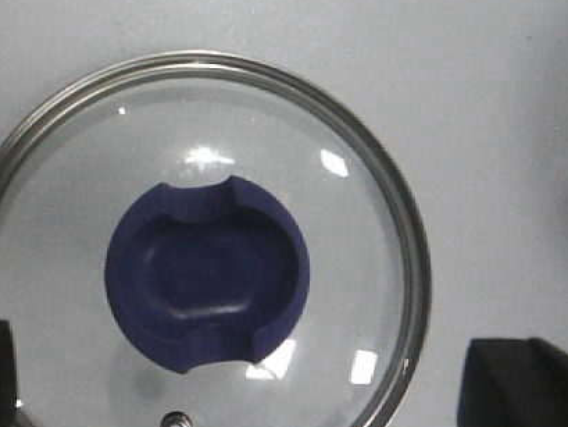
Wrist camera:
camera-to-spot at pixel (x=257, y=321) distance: 0.204 metres.
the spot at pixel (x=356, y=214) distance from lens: 0.267 metres.
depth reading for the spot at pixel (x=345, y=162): 0.270 metres.
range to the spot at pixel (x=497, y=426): 0.092 metres.
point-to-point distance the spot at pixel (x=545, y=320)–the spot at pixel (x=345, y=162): 0.098 metres.
